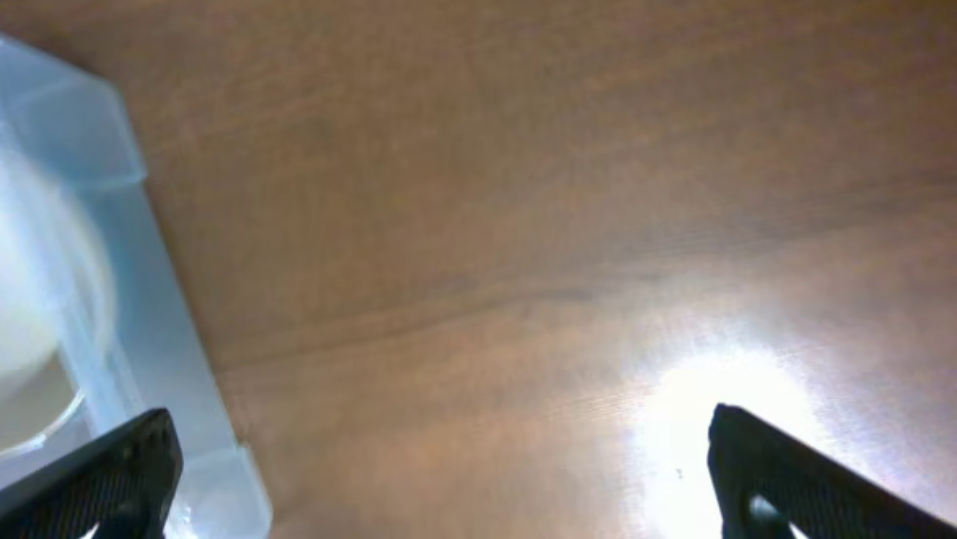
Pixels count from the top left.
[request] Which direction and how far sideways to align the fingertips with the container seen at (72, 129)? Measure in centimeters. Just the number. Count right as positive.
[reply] -22.7
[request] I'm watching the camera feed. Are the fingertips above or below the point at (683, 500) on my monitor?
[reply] above
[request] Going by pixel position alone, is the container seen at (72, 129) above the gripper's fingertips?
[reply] yes
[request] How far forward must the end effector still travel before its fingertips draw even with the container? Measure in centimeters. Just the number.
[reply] 25.5
